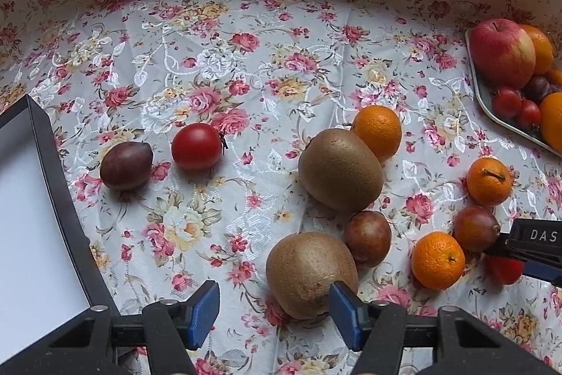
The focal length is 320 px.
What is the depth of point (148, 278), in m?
0.204
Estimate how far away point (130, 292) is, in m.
0.201
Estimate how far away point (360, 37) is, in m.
0.275
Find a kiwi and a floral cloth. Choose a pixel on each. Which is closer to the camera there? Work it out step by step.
Kiwi: pixel (301, 269), depth: about 17.3 cm
Floral cloth: pixel (266, 39), depth: about 26.5 cm
Comparison: 17.3 < 26.5
Closer: kiwi
